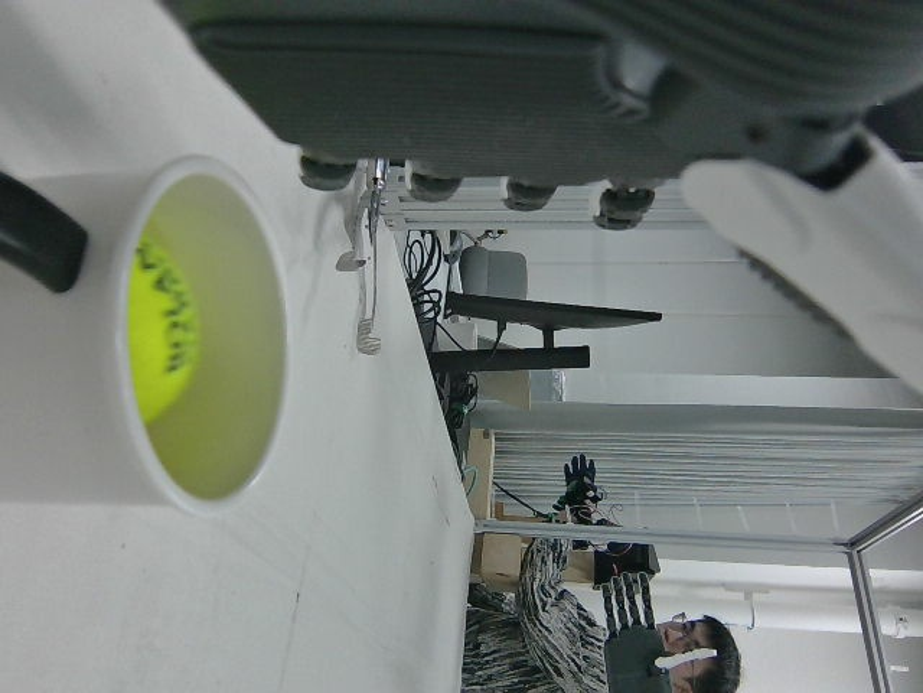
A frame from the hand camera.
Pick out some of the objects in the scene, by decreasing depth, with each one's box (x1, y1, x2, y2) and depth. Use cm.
yellow tennis ball: [128, 234, 199, 423]; 20.6 cm
white cup: [0, 157, 288, 514]; 15.2 cm

